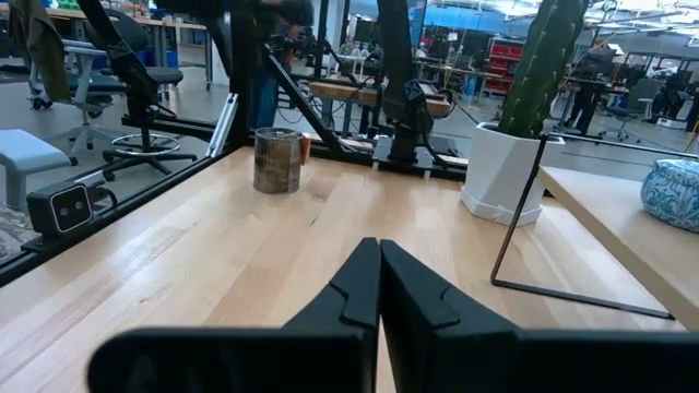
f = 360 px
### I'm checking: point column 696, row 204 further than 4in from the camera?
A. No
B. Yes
B

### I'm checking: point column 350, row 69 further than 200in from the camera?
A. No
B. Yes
A

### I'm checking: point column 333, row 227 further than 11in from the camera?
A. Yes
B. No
A

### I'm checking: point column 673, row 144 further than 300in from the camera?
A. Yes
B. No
B

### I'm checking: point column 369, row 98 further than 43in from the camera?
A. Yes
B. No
A

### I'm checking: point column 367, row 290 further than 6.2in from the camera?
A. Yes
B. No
B

